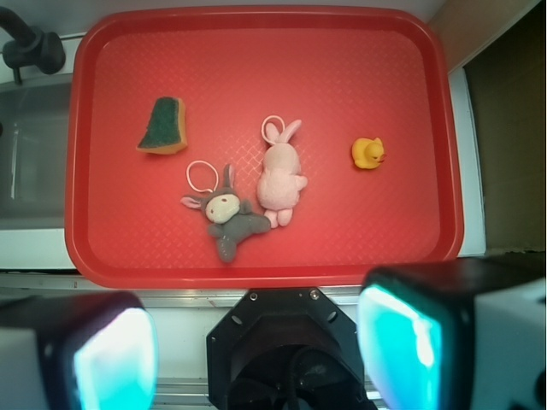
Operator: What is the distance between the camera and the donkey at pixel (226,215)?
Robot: ~27.1 centimeters
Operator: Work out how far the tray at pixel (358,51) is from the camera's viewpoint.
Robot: ~30.6 centimeters
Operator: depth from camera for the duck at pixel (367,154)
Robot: ~28.6 centimeters
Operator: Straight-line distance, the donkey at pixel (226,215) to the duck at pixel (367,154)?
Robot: ~15.6 centimeters
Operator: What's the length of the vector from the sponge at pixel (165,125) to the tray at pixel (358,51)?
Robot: ~22.6 centimeters
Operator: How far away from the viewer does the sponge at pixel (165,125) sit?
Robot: ~26.6 centimeters
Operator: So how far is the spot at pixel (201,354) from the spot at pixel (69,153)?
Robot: ~24.3 centimeters
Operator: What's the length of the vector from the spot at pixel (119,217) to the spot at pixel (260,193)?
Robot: ~14.8 centimeters
